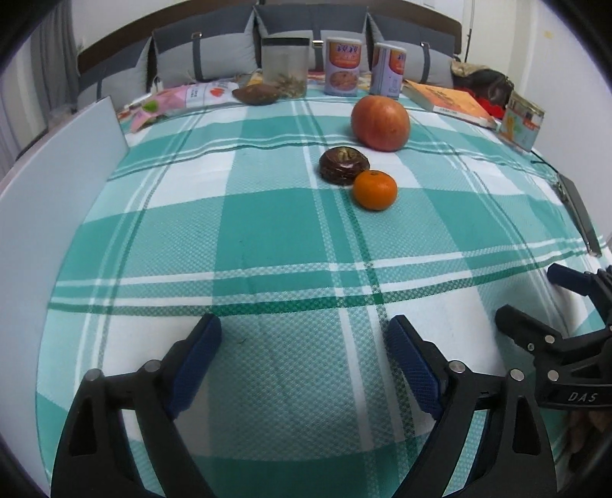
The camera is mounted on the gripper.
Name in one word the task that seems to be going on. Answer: Grasping
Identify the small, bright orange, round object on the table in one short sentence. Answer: It looks like a small orange citrus fruit, such as a mandarin.
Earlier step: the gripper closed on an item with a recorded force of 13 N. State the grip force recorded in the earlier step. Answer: 13 N
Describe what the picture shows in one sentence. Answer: Black gripper fingers reach over a table with a green-and-white checked cloth, where three round items sit in the middle and packets, containers and cushions are at the back.
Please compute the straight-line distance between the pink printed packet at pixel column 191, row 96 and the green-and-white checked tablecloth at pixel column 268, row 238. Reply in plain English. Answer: roughly 34.9 cm
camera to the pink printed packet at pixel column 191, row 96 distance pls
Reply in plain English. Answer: 30.9 cm or so.
